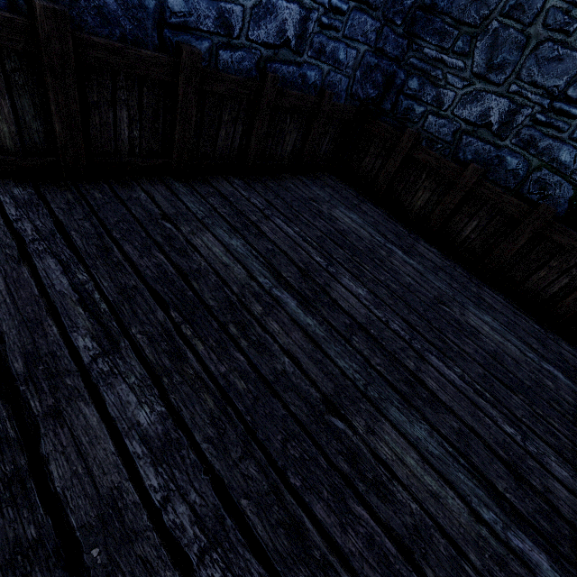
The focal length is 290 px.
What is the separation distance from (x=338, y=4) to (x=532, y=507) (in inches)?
182

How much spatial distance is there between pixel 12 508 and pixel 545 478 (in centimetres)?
286

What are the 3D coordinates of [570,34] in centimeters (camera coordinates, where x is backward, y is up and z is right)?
(-308, 271, 301)

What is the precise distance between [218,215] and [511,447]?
2979 mm

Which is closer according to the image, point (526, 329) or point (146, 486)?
point (146, 486)

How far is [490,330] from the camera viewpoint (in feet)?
9.92

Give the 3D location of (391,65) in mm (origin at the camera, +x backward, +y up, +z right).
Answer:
(-4074, 3151, 1458)

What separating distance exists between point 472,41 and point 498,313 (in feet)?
11.1

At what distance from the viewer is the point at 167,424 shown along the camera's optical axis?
1.37 m

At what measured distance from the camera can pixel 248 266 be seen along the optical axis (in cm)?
240

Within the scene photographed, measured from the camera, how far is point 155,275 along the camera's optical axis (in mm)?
1993

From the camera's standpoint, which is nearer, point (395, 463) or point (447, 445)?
point (395, 463)

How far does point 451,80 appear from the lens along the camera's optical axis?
3879 mm

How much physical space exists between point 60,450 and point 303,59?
398 centimetres

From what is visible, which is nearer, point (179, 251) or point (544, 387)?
point (179, 251)

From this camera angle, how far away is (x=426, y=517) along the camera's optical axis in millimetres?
1473

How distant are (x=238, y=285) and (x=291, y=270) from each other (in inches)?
22.2

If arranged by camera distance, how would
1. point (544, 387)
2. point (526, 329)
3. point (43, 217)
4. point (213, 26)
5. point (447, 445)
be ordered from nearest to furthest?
point (447, 445) < point (43, 217) < point (213, 26) < point (544, 387) < point (526, 329)

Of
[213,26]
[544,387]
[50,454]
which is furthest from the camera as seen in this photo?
[544,387]

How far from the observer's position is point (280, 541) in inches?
47.4

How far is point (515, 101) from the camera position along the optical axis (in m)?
3.52

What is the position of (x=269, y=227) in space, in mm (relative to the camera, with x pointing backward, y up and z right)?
(-2961, 625, -199)

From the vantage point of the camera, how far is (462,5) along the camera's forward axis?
3580 mm
